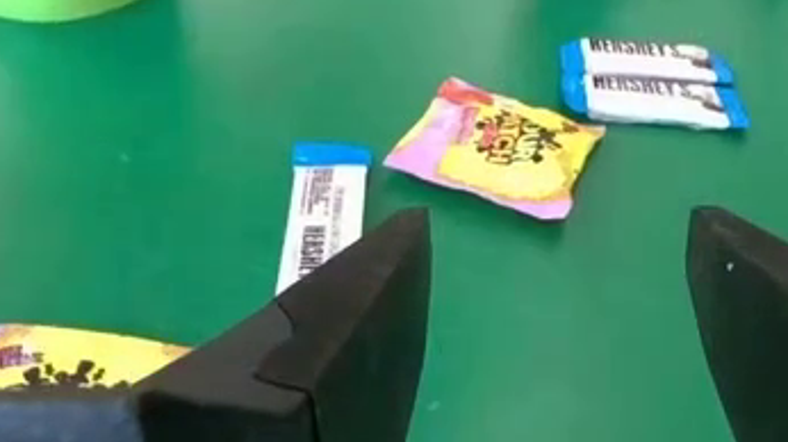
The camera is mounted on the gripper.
Input: Forward distance along the gripper's axis, fingertips to the yellow packet at (x=23, y=356)? Answer in centimetres. Return JSON.
Output: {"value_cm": 9.6}
Input: Lining up with the yellow packet at (x=23, y=356) — what's the left/right and up/down move for the gripper? Answer in centimetres. Return JSON. Use signs: + is left and down.
Output: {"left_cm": 16.3, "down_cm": 9.6}
